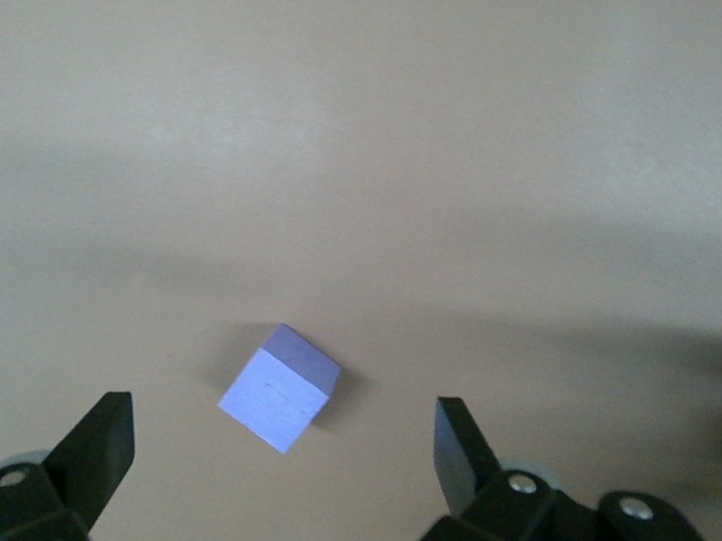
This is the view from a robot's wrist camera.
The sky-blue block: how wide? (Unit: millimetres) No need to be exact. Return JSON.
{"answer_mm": 60}

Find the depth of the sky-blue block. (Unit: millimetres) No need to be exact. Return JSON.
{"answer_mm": 371}

